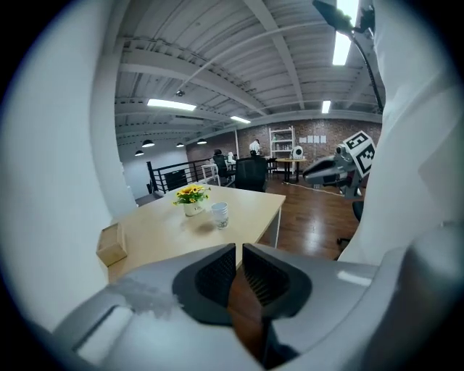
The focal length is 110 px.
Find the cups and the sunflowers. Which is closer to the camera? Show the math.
Cups: at (220, 214), depth ≈ 44.8 cm
Sunflowers: at (191, 197), depth ≈ 58.2 cm
Comparison: 44.8 < 58.2
Answer: cups
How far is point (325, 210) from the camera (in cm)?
162.1
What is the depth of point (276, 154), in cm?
434.9
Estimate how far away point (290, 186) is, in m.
2.907
